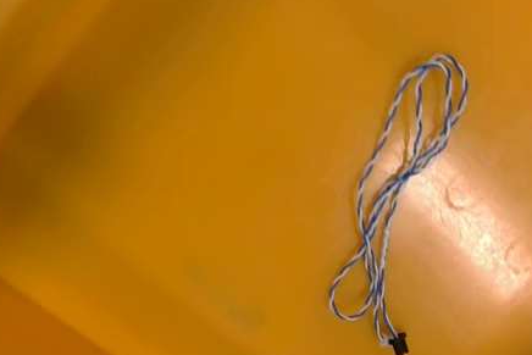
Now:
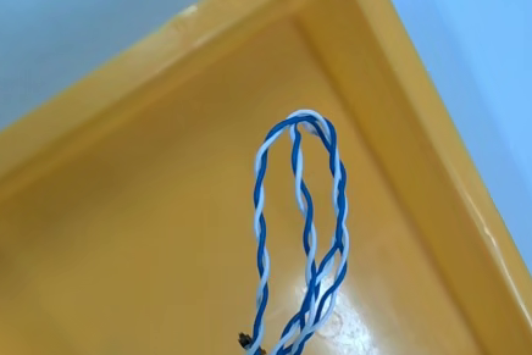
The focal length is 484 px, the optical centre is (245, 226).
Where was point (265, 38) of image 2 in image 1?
out of view
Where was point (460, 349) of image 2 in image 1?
out of view
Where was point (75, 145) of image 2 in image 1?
[78, 19]
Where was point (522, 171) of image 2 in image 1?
out of view
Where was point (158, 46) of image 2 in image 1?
out of view
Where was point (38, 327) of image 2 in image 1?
[102, 262]
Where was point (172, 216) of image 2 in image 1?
[229, 87]
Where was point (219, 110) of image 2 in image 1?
out of view
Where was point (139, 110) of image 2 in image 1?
out of view
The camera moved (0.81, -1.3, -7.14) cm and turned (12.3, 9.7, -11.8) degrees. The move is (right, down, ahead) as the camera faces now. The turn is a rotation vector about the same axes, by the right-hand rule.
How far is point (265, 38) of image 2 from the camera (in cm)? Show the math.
Same point in image 1: out of view, so can't triangulate
Depth by eye ≈ 28.2 cm
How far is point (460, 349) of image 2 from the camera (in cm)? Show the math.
Same point in image 1: out of view, so can't triangulate
Depth by eye ≈ 33.6 cm
